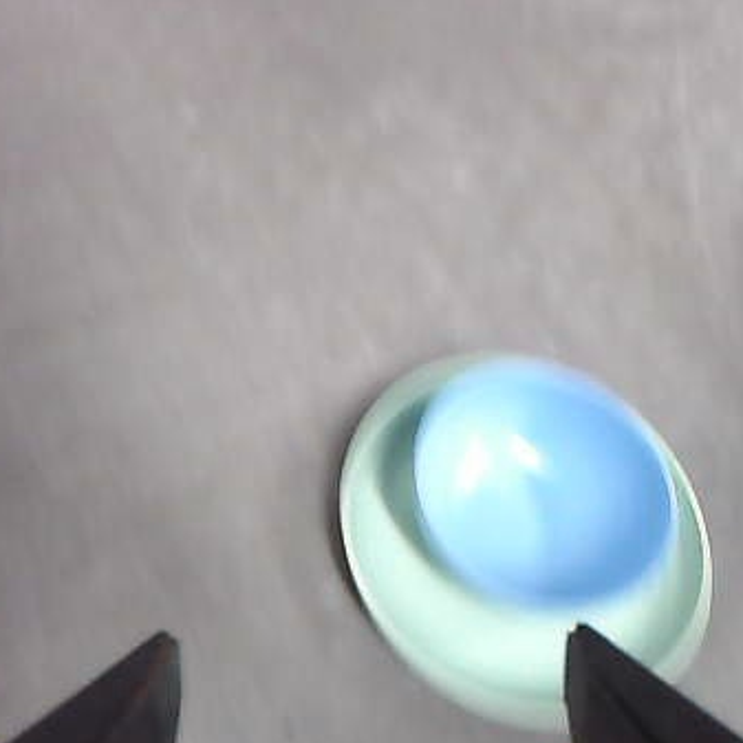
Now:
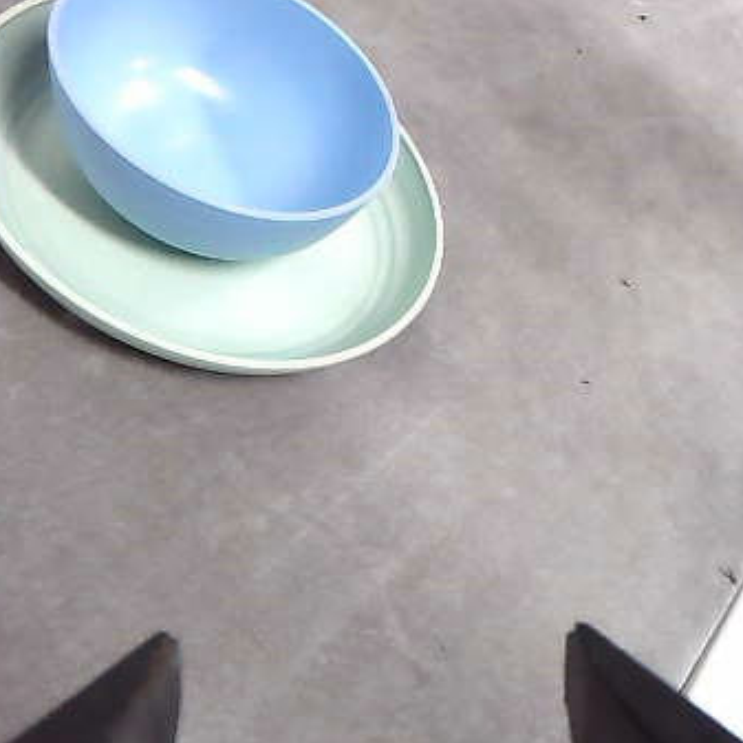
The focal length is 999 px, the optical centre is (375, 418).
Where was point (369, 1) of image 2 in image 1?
[686, 327]
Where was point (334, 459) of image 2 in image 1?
out of view
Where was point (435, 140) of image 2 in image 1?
[725, 474]
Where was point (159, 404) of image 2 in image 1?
[454, 724]
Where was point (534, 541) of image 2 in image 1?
out of view
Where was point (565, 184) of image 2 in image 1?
out of view
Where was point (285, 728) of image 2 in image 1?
out of view
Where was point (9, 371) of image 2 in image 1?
[354, 688]
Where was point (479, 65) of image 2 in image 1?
out of view
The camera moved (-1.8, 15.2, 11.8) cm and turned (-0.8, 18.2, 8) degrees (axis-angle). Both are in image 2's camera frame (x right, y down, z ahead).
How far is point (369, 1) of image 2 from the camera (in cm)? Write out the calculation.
In image 1: (686, 327)
Lens distortion: small
Corrected for the turn = (686, 327) rotated by (0.8, -18.2, -8) degrees = (345, 298)
Disparity in y = 298 - 1 = 297 px
Pixels from centre = 298 - 418 = -120 px
Depth = (focal length * move down - pixels from centre * move ahead) / disparity = (999 * 15.2 - (-120) * 11.8) / 297 = (15184.8 - (-1416)) / 297 = 16600.8 / 297 = 55.9 cm
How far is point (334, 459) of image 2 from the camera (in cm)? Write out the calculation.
In image 1: out of view, so can't triangulate
Depth by eye: about 38.3 cm
